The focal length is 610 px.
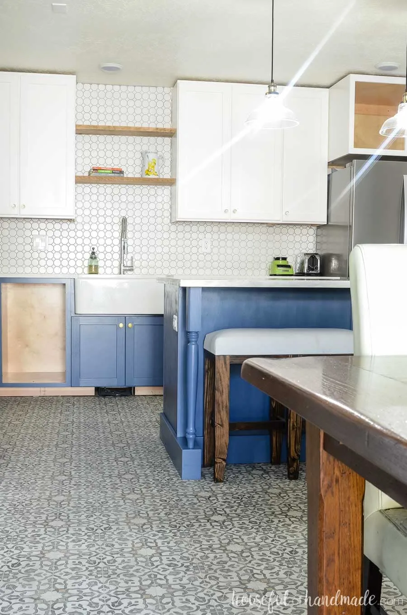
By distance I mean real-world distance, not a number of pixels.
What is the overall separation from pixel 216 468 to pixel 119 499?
0.46 meters

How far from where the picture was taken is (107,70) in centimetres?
473

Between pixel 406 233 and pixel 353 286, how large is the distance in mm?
3549

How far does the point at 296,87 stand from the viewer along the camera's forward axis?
5.05m

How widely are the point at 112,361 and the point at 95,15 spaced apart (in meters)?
2.41

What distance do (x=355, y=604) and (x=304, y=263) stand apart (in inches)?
173

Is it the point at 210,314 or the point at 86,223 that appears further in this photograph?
the point at 86,223

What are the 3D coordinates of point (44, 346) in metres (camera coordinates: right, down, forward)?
(-1.37, 0.34, 5.29)

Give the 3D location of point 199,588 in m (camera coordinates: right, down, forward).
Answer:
(-0.01, 0.81, 1.78)

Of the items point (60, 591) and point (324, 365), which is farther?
point (60, 591)

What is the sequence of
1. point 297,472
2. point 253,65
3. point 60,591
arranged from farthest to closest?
point 253,65
point 297,472
point 60,591

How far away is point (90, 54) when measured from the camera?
4414 millimetres

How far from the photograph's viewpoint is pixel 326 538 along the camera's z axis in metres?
1.03

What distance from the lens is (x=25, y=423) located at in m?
3.85

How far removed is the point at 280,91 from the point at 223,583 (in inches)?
166

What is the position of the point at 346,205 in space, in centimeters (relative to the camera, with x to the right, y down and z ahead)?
(112, -80, 482)

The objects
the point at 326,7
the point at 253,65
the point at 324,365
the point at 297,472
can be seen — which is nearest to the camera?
the point at 324,365

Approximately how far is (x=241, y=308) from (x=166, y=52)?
7.42 feet

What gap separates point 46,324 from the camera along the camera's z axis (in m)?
5.27

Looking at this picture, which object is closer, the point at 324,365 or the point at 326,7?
the point at 324,365

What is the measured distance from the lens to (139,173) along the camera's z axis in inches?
206

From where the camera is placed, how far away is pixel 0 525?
2238 millimetres

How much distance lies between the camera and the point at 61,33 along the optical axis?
4043 mm
